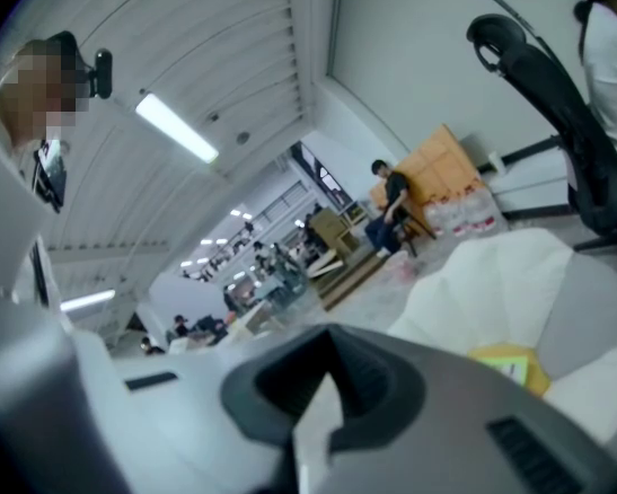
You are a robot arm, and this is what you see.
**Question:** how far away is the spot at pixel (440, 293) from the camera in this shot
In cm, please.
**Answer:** 47.1 cm from the camera.

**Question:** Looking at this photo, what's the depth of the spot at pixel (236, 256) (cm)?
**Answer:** Maybe 439.9 cm.

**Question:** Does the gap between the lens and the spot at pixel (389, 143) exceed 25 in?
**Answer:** Yep.

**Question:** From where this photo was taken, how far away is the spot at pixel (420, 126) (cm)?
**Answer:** Roughly 117.2 cm.

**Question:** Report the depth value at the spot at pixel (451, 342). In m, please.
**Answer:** The depth is 0.416 m.

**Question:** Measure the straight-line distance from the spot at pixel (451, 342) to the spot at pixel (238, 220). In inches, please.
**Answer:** roughly 194.1 in

